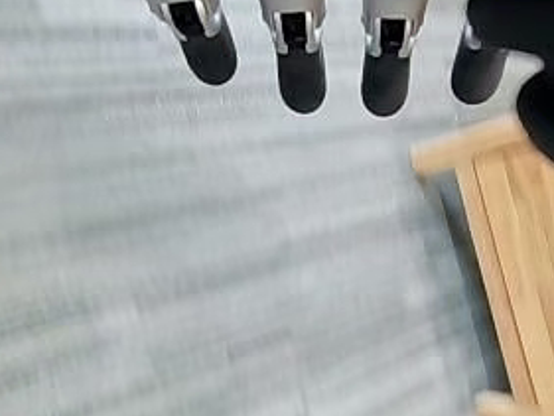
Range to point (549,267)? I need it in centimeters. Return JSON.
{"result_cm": 70.5}
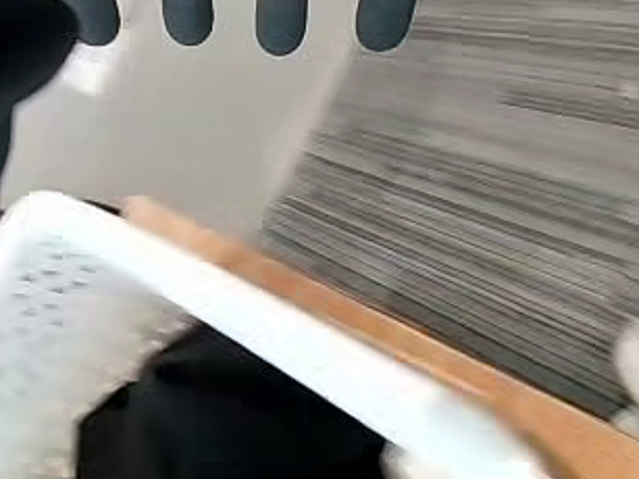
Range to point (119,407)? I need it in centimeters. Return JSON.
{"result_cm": 32.3}
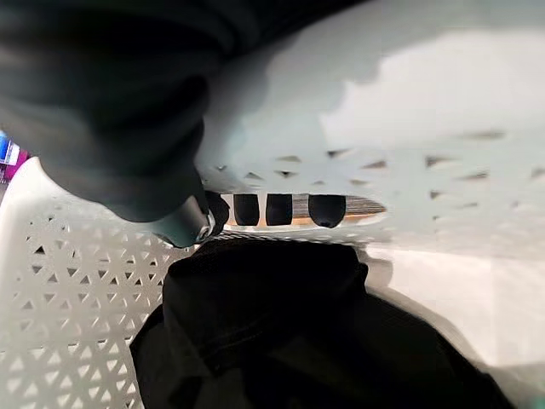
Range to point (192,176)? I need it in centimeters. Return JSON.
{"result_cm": 7.9}
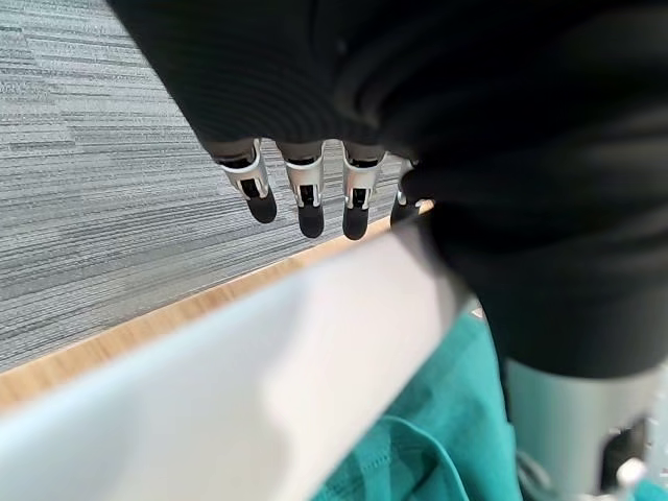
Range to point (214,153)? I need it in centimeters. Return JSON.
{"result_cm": 11.7}
